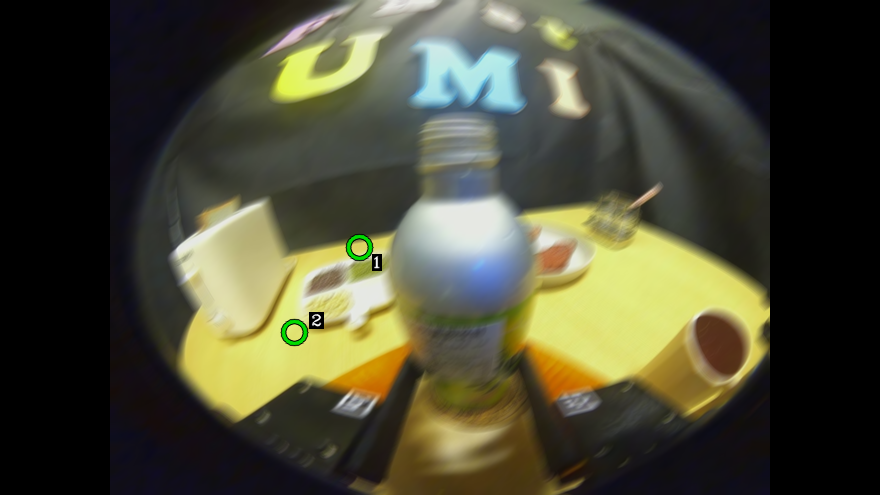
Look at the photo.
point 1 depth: 446 mm
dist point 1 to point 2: 261 mm
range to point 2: 212 mm
